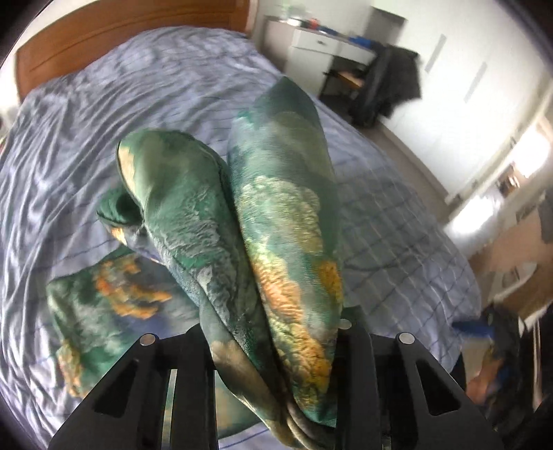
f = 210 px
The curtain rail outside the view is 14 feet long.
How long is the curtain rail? 14 feet
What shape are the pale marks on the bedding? The pale marks on the bedding look like stars.
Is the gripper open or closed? The gripper is open, with its two black jaws spread apart.
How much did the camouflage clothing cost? I can't tell the price of the camouflage clothing from a photo.
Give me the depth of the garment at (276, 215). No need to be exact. 7 centimetres
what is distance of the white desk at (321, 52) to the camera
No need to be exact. 120 centimetres
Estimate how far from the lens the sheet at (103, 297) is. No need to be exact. 22 centimetres
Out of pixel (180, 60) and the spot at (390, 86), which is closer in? Pixel (180, 60)
